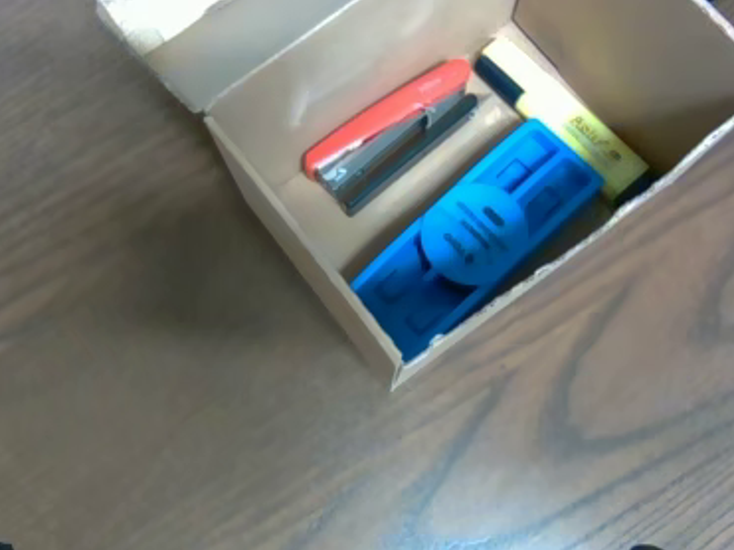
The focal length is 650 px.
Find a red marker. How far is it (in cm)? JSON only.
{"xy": [440, 84], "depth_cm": 34.5}
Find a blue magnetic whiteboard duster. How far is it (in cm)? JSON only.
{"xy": [436, 274], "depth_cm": 32.2}
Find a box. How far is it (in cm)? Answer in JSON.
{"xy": [274, 64], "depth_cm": 26.4}
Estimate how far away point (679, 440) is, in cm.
32.4
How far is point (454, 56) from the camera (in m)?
0.356
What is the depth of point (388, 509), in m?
0.331
